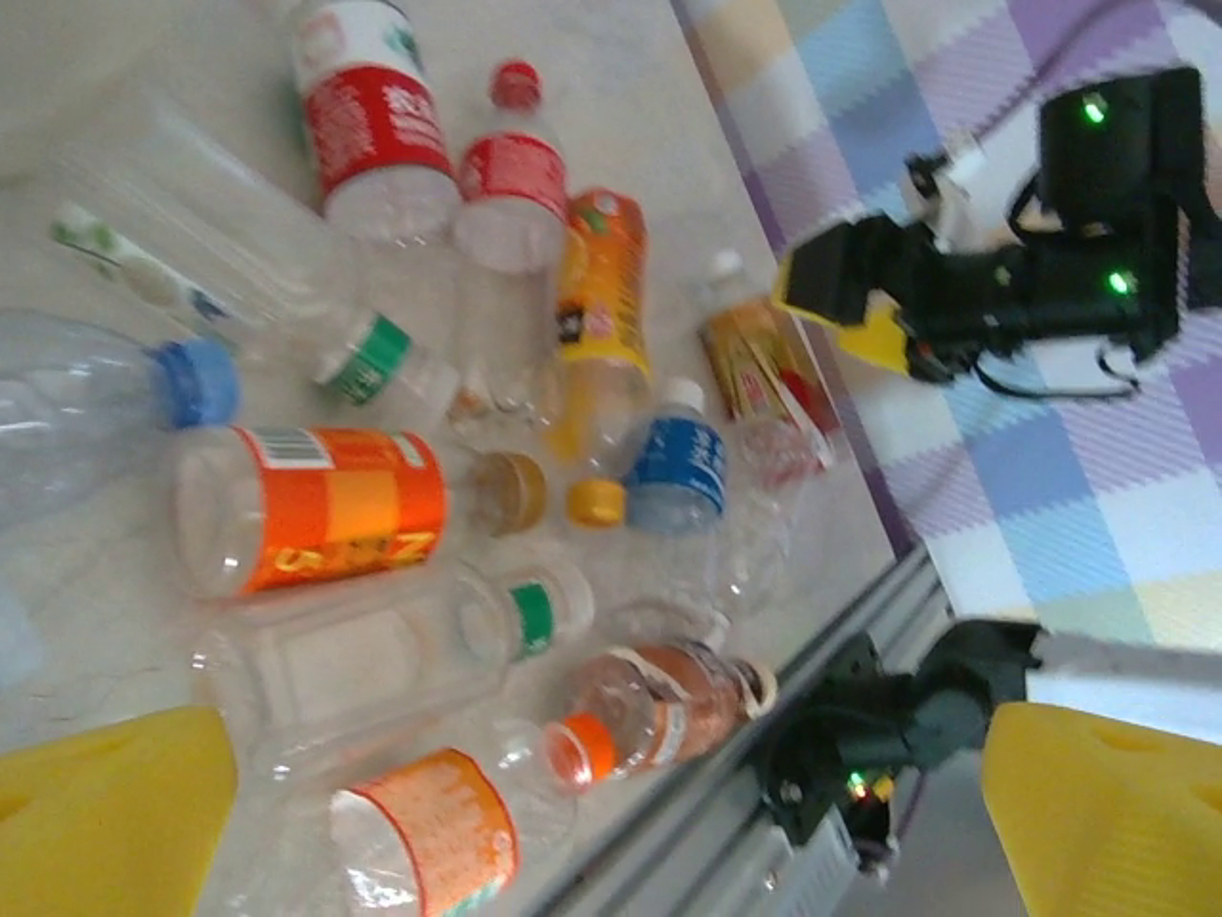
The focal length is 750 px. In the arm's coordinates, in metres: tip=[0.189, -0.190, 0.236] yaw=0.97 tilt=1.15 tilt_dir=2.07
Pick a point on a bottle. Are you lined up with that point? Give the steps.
Bottle: at (510, 172)
Going straight down, the gripper lands at: (97, 815)
Gap right in the image ≈ 0.092 m
Gap up in the image ≈ 0.305 m
Image right, in the arm's axes = (cos(yaw), sin(yaw)) = (cos(0.97), sin(0.97)) = (0.565, 0.825)
Image up, in the arm's axes = (-sin(yaw), cos(yaw)) = (-0.825, 0.565)
Move = gap right × image right + gap up × image up = 0.092 × (0.565, 0.825) + 0.305 × (-0.825, 0.565) = (-0.200, 0.248) m
New position = tip + move = (0.189, -0.190) + (-0.200, 0.248) = (-0.011, 0.058) m
Length of the move = √((-0.200)² + 0.248²) = 0.319 m
Lined up (within 0.02 m)? 0.319 ≥ 0.02, so no
